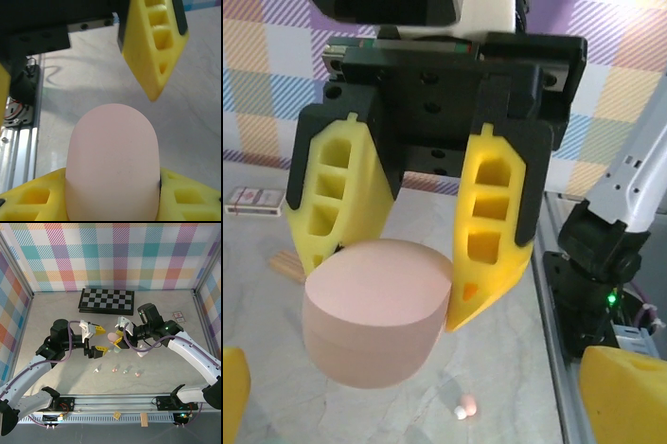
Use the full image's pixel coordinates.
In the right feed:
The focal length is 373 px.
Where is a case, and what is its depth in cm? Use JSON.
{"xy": [376, 324], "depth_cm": 8.9}
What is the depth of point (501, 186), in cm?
12.3
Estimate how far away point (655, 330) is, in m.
0.48
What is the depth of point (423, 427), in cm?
35.7
